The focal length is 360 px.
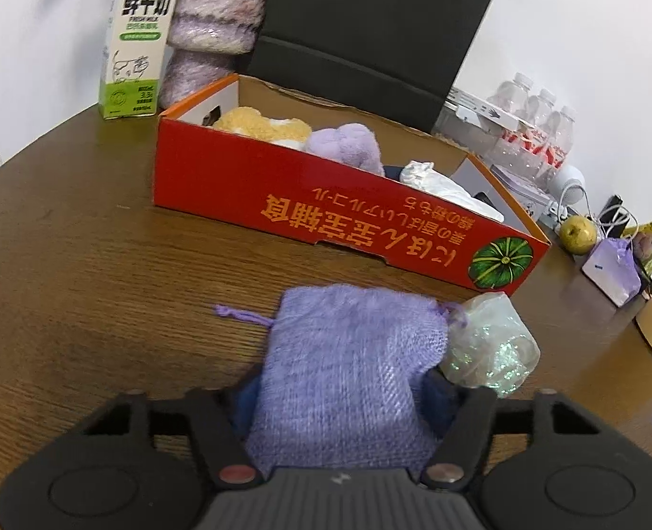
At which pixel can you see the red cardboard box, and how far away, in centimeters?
[344, 214], 24.9 centimeters

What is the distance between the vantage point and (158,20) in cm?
30.9

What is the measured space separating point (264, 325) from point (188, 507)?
0.150m

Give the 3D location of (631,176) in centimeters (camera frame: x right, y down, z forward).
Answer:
(72.2, -22.5, 59.0)

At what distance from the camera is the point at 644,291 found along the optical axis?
53.4 cm

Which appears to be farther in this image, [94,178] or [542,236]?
[542,236]

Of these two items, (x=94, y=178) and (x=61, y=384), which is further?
(x=94, y=178)

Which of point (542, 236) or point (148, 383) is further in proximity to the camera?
point (542, 236)

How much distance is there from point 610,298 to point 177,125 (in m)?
0.611

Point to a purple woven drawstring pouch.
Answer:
(349, 347)

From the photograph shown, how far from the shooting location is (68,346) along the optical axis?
14.0 centimetres

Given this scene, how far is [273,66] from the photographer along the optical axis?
38.8 cm

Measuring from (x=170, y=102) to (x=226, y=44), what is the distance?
110 millimetres

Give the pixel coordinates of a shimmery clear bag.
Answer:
[492,347]

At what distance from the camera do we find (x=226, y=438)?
71 millimetres

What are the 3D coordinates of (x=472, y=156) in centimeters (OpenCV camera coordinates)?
(19.4, -14.8, 43.3)

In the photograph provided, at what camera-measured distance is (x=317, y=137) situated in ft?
0.861

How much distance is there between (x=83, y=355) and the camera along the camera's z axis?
0.141 m

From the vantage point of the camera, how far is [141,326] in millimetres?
167

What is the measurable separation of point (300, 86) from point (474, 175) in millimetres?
247
